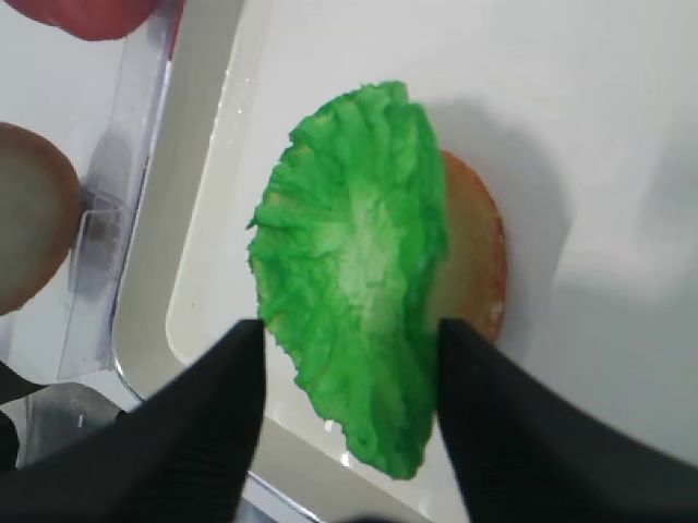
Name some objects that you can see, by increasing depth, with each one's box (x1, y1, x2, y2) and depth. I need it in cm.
- white tray: [115, 0, 698, 523]; 17.6 cm
- brown round bun: [0, 122, 81, 316]; 25.0 cm
- clear plastic container: [0, 0, 181, 382]; 27.5 cm

